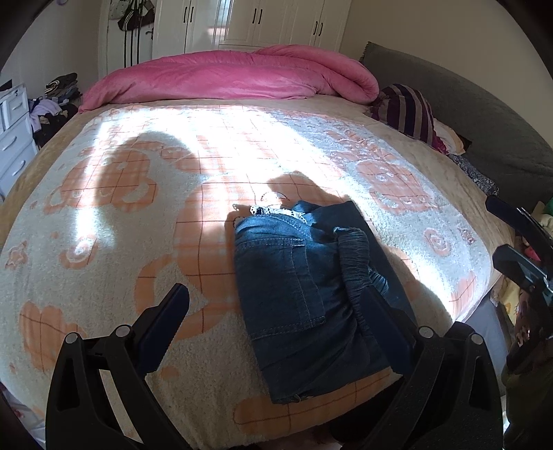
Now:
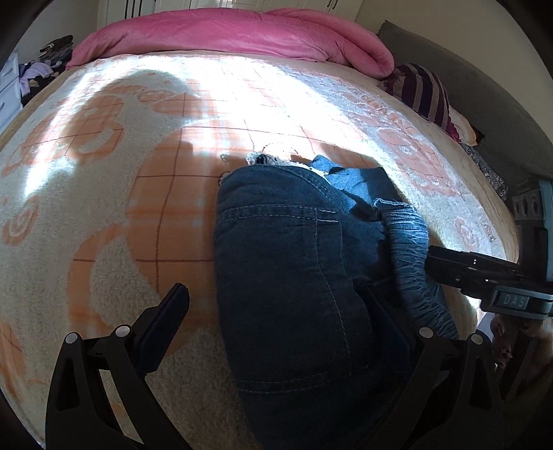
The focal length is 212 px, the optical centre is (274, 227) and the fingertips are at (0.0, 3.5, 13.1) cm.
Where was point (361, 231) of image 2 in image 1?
[320, 249]
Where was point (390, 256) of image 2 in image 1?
[339, 262]
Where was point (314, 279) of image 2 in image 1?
[291, 278]
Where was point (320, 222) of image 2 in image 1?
[294, 246]
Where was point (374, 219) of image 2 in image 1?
[332, 241]
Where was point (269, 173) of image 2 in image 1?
[264, 220]
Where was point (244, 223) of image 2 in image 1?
[252, 250]
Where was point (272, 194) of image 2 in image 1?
[267, 232]
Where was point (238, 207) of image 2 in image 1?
[248, 241]
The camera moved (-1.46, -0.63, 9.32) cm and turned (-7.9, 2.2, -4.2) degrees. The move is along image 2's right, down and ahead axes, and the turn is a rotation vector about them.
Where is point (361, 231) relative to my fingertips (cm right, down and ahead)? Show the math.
Same point in image 1: (320, 249)
Lens distortion: too large to triangulate
Depth ≈ 11.5 cm
Right of the camera ≈ 5.0 cm
Down from the camera ≈ 0.2 cm
From the fingertips = (right, down, depth) − fingertips = (5.0, 0.2, 11.5) − (0.0, 3.5, 13.1) = (5.0, -3.3, -1.6) cm
Between the fingers? no
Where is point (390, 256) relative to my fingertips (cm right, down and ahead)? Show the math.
Same point in image 1: (339, 262)
Lens distortion: too large to triangulate
Depth ≈ 11.1 cm
Right of the camera ≈ 6.8 cm
Down from the camera ≈ 1.7 cm
From the fingertips = (right, down, depth) − fingertips = (6.8, 1.7, 11.1) − (0.0, 3.5, 13.1) = (6.8, -1.8, -2.0) cm
Between the fingers? no
